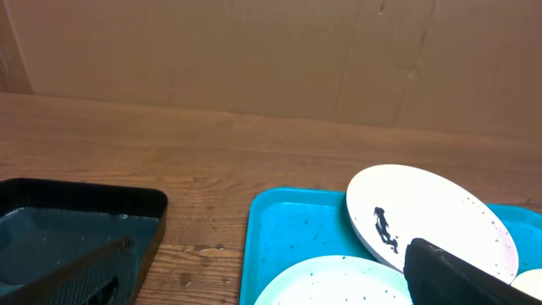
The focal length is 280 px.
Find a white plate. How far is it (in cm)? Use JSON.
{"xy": [403, 200], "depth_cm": 36.7}
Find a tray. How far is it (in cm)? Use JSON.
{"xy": [300, 230], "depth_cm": 32.4}
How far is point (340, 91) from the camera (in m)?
0.599
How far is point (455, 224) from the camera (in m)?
0.341
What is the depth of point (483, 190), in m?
0.439
